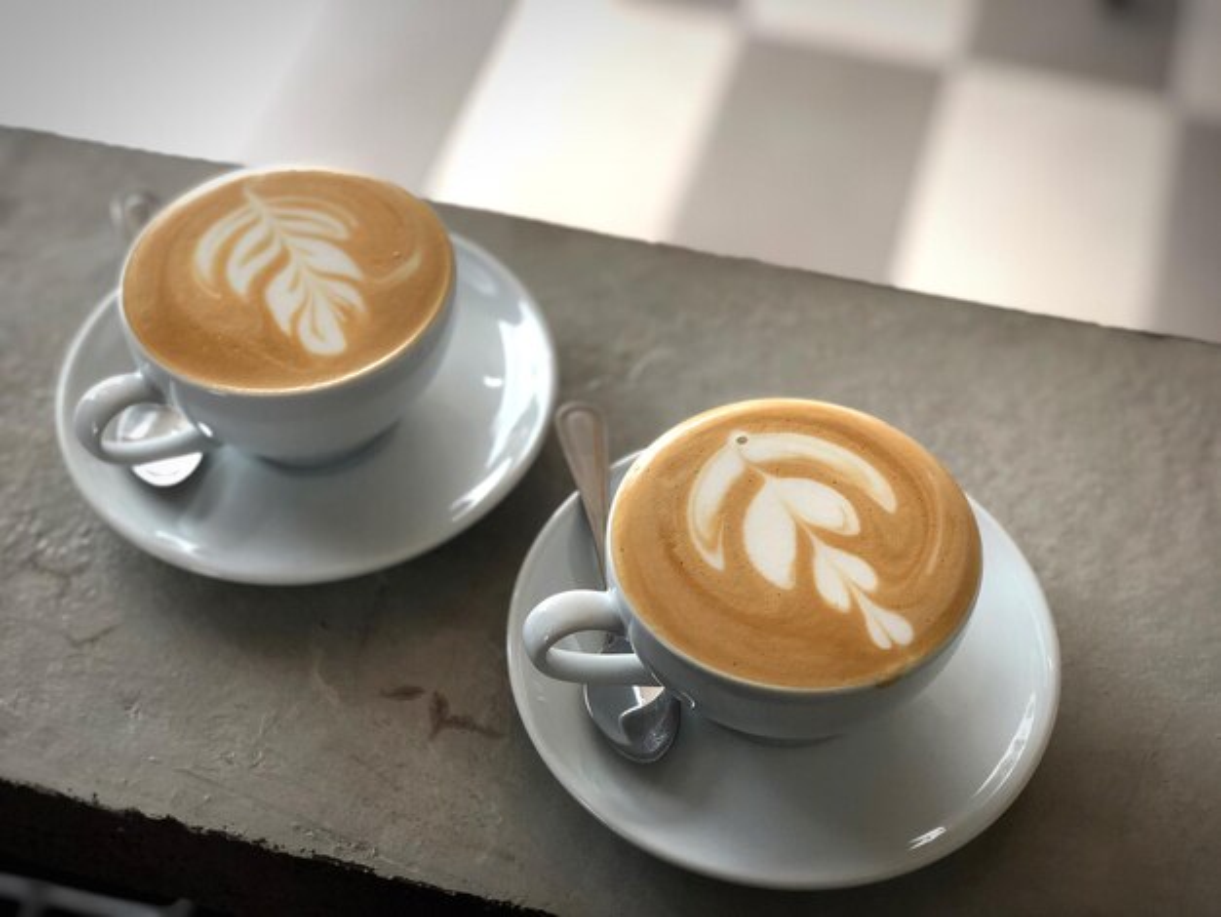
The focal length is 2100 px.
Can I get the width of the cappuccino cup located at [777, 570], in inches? I'd estimate 3.7 in.
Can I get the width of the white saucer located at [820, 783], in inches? I'd estimate 5.6 in.
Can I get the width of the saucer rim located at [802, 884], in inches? I'd estimate 5.7 in.
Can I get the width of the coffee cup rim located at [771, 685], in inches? I'd estimate 3.6 in.
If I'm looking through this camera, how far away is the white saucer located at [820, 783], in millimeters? Approximately 584 mm.
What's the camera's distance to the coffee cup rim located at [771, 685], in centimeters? Around 54.6 cm.
